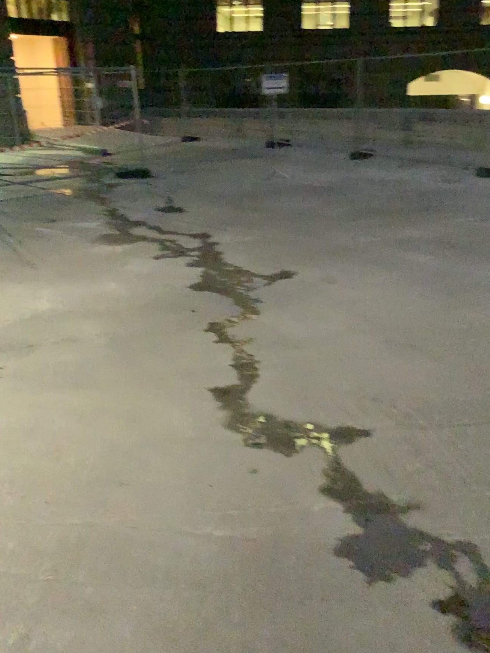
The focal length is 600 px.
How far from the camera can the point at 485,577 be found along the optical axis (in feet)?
6.22

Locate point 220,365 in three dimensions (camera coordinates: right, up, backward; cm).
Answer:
(-14, -23, -345)

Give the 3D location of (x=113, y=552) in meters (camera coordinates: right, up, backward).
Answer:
(-0.45, -0.77, -2.04)

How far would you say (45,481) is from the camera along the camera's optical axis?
243 cm

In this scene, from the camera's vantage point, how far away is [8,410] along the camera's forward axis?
3.00 m

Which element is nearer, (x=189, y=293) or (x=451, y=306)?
(x=451, y=306)

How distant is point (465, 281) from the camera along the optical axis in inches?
194

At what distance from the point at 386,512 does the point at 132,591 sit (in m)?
0.94

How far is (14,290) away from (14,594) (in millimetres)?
3395

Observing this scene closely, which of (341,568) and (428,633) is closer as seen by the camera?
(428,633)

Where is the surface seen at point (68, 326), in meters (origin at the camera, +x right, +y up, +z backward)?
(-1.21, 0.00, -4.09)

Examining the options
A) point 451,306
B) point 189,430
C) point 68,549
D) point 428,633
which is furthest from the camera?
point 451,306

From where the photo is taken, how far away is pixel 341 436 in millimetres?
2713

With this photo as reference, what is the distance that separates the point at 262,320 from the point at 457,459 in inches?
73.7

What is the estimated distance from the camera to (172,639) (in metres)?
1.71

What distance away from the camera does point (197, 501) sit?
7.53 feet

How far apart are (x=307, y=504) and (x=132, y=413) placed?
1070 millimetres

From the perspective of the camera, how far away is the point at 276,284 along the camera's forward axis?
4968 mm

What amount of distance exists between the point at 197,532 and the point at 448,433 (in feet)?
4.13

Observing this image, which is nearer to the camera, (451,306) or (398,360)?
(398,360)

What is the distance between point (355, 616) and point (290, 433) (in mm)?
1050

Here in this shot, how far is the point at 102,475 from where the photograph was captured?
2.46m

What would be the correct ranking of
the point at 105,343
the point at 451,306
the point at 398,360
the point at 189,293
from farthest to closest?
1. the point at 189,293
2. the point at 451,306
3. the point at 105,343
4. the point at 398,360
